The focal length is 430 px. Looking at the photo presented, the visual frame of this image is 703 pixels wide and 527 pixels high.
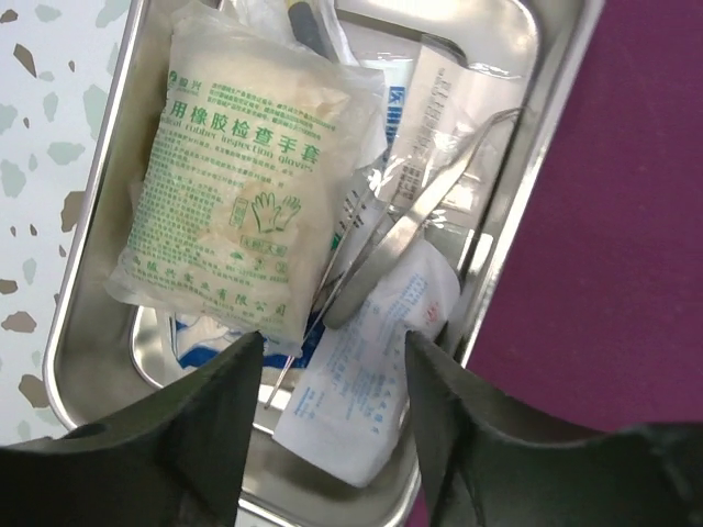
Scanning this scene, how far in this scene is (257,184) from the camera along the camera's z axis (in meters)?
0.156

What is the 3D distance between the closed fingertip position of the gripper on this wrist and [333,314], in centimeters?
3.6

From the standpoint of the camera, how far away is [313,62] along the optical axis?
16.1cm

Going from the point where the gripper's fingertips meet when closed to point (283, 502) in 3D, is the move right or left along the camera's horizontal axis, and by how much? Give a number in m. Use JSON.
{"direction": "left", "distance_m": 0.022}

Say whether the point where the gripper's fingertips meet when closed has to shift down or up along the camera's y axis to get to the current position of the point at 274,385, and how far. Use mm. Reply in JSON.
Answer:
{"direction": "down", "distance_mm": 33}

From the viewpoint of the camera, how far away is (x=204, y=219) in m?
0.159

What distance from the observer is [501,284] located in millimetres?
187

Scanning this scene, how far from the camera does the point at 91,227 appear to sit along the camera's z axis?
6.65 inches

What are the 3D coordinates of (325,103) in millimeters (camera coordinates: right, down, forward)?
(-12, -60, 157)

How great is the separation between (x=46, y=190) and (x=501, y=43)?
9.09 inches

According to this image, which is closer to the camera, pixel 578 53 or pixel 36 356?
pixel 578 53

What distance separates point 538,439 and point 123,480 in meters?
0.058

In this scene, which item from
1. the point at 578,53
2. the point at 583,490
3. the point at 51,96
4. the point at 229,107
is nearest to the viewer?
the point at 583,490

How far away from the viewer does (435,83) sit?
185 millimetres

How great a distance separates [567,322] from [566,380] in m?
0.026

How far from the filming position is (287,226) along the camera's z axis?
161 millimetres

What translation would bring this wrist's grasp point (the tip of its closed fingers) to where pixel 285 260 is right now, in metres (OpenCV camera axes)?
(-0.020, -0.027, 0.016)

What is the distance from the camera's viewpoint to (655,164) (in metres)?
0.173

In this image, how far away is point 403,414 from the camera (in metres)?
0.186

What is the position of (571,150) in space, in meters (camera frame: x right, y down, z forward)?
(0.089, -0.049, 0.177)

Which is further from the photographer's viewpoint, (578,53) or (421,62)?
(421,62)

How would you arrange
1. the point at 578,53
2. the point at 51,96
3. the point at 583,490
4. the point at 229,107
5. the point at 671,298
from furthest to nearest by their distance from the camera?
the point at 51,96
the point at 671,298
the point at 229,107
the point at 578,53
the point at 583,490

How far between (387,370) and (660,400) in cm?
11.7

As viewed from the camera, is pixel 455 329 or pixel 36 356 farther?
pixel 36 356

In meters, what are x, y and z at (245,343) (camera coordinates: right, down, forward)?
(-0.034, 0.023, 0.130)

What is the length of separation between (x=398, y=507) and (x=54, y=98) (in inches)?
9.76
